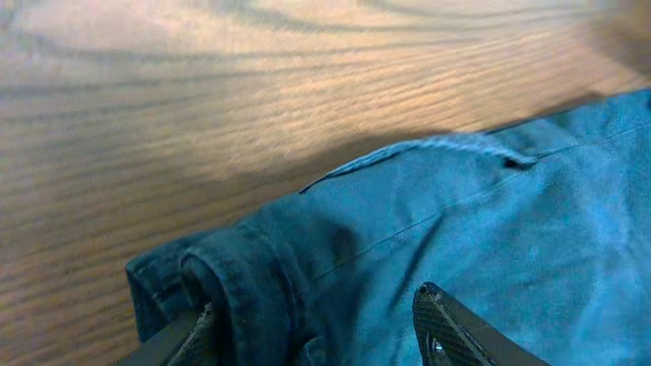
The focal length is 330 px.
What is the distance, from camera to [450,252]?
0.144 meters

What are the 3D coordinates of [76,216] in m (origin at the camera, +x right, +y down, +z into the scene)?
(-0.098, 0.013, 0.128)

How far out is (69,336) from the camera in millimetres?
113

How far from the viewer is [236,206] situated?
147 millimetres

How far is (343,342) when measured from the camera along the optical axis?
122 mm

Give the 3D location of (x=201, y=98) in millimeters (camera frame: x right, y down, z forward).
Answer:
(-62, -42, 162)

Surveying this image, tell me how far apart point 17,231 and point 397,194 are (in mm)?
149

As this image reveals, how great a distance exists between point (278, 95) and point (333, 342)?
4.81 inches

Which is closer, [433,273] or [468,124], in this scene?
[433,273]

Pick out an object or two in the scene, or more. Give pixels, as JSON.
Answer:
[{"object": "rolled hem", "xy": [254, 280]}]

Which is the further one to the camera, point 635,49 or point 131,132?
point 635,49

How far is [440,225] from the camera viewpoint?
0.148 metres

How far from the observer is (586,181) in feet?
0.575

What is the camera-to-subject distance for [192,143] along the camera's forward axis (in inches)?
5.99

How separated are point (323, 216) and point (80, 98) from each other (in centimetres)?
12.1

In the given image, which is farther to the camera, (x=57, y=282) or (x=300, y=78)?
(x=300, y=78)

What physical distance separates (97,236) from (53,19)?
11.1 centimetres

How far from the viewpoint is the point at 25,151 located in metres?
0.132
